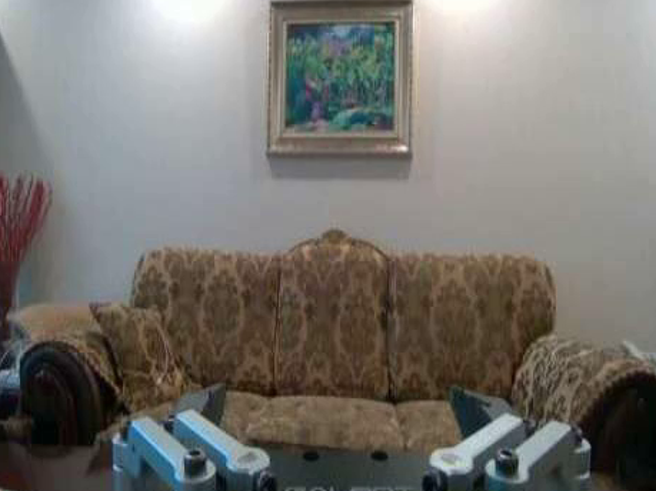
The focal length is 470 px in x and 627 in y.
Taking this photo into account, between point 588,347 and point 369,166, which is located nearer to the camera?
point 588,347

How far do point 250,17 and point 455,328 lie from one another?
1671 mm

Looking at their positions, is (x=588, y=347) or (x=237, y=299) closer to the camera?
(x=588, y=347)

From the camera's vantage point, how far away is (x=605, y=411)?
1.489m

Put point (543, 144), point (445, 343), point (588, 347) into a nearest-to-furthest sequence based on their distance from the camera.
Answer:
point (588, 347)
point (445, 343)
point (543, 144)

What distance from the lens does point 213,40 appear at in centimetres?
259.9

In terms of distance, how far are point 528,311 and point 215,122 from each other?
1.763m

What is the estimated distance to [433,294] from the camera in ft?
7.002

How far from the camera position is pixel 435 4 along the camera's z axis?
8.258 ft

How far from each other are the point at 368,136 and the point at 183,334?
4.028 ft

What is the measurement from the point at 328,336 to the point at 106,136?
61.95 inches

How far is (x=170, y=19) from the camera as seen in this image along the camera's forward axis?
262.3 centimetres

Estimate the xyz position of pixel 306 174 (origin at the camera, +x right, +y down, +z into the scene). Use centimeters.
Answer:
(-12.2, -29.3, 253.4)

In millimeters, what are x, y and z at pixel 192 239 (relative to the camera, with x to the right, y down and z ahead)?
(-759, -30, 2552)

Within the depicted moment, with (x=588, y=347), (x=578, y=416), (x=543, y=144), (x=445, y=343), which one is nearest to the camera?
(x=578, y=416)

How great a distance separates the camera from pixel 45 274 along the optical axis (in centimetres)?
258.8

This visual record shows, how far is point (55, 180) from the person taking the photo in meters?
2.621

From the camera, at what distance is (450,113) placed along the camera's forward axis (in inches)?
97.98

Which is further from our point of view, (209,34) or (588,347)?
(209,34)

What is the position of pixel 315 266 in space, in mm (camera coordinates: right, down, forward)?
(-66, 72, 2230)

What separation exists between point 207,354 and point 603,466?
1.577m

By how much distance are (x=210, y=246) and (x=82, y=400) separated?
40.54 inches

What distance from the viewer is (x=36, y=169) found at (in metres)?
2.631
